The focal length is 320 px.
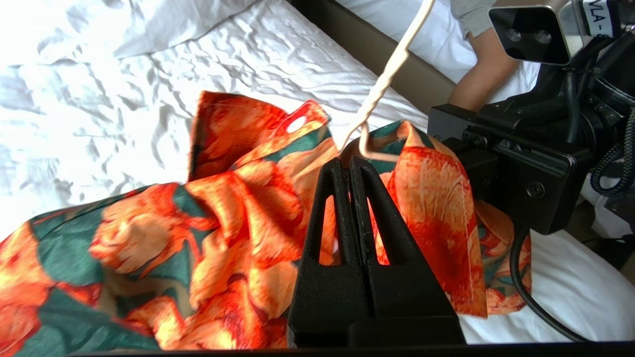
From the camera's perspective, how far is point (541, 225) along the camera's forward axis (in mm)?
181

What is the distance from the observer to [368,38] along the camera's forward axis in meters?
1.63

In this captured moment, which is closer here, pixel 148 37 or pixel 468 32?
pixel 148 37

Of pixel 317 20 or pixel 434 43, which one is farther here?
pixel 317 20

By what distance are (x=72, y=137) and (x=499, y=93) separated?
1285mm

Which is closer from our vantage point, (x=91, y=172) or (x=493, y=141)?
(x=493, y=141)

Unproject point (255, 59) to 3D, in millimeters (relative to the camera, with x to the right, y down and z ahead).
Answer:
(-150, -302, 785)

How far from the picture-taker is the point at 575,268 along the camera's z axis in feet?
1.73

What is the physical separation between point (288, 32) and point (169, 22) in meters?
0.30

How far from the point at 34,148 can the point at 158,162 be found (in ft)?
0.72

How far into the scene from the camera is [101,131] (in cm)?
60.1

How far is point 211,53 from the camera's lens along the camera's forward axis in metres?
0.78

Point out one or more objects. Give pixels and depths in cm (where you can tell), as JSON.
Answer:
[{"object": "shirt", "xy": [208, 218]}, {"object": "bed", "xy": [99, 99], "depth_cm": 65.0}, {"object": "hanger", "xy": [384, 82]}]

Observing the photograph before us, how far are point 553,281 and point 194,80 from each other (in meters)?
0.79

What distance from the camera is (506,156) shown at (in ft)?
0.64

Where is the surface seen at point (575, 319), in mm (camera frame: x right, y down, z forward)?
(390, 207, 475)

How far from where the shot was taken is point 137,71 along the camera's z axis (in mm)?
713

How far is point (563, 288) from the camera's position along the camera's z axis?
50.0 cm
